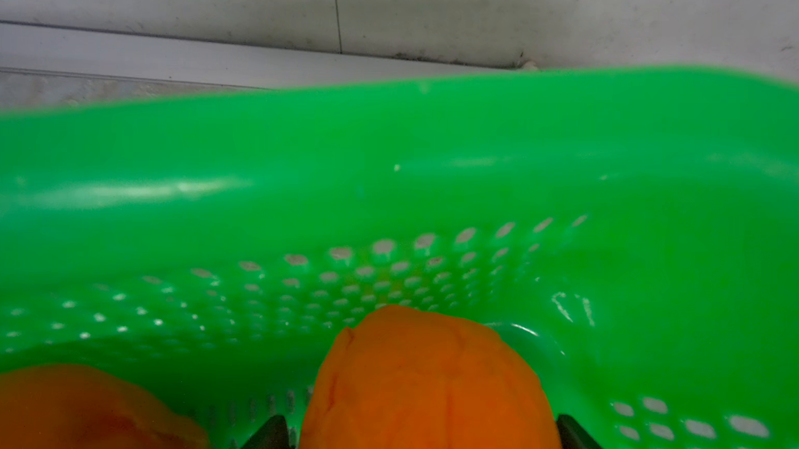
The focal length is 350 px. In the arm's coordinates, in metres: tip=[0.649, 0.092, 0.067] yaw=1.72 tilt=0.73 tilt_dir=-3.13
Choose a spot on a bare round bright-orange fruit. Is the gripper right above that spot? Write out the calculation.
Bare round bright-orange fruit: pixel (432, 443)
Spot straight below the gripper: (417, 431)
Offset right in the picture ~ -0.001 m
Offset up in the picture ~ 0.006 m (as if seen from straight overhead; perspective puts the point's pixel below the landing spot)
Picture right, in the arm's axes = (cos(yaw), sin(yaw)) = (cos(1.72), sin(1.72)) = (-0.149, 0.989)
Picture up, in the arm's axes = (-sin(yaw), cos(yaw)) = (-0.989, -0.149)
Move = offset right * picture right + offset up * picture up = -0.001 * (-0.149, 0.989) + 0.006 * (-0.989, -0.149) = (-0.006, -0.002) m
Target = tip + move = (0.649, 0.092) + (-0.006, -0.002) = (0.643, 0.090) m
Length of the move = sqrt((-0.006)**2 + (-0.002)**2) = 0.006 m
Lined up (within 0.02 m)? 0.006 < 0.02, so yes
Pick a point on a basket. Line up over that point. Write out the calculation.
Basket: pixel (662, 182)
Spot straight below the gripper: (417, 431)
Offset right in the picture ~ 0.031 m
Offset up in the picture ~ 0.047 m
Picture right, in the arm's axes = (cos(yaw), sin(yaw)) = (cos(1.72), sin(1.72)) = (-0.149, 0.989)
Picture up, in the arm's axes = (-sin(yaw), cos(yaw)) = (-0.989, -0.149)
Move = offset right * picture right + offset up * picture up = 0.031 * (-0.149, 0.989) + 0.047 * (-0.989, -0.149) = (-0.051, 0.024) m
Target = tip + move = (0.649, 0.092) + (-0.051, 0.024) = (0.598, 0.116) m
Length of the move = sqrt((-0.051)**2 + 0.024**2) = 0.056 m
Lined up before moving (within 0.02 m)? 0.056 >= 0.02, so no
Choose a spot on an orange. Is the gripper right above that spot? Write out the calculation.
Orange: pixel (57, 445)
Spot straight below the gripper: (417, 431)
Offset right in the picture ~ -0.075 m
Offset up in the picture ~ 0.003 m
Picture right, in the arm's axes = (cos(yaw), sin(yaw)) = (cos(1.72), sin(1.72)) = (-0.149, 0.989)
Picture up, in the arm's axes = (-sin(yaw), cos(yaw)) = (-0.989, -0.149)
Move = offset right * picture right + offset up * picture up = -0.075 * (-0.149, 0.989) + 0.003 * (-0.989, -0.149) = (0.008, -0.075) m
Target = tip + move = (0.649, 0.092) + (0.008, -0.075) = (0.657, 0.017) m
Length of the move = sqrt(0.008**2 + (-0.075)**2) = 0.075 m
Lined up (within 0.02 m)? 0.075 >= 0.02, so no
